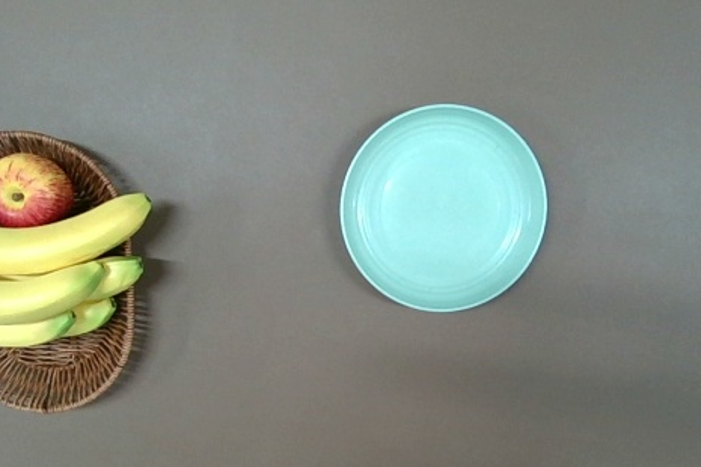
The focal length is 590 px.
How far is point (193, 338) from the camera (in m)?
0.615
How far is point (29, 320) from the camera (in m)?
0.522
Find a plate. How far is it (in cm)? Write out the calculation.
Location: (442, 207)
Edge pixels: (339, 208), (547, 208)
Span in the image = 547 - 339 = 208 px
True span ≈ 20.0 cm
Distance = focal length · true span / span in the image = 590 · 20.0 / 208 = 56.7 cm
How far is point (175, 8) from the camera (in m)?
0.558
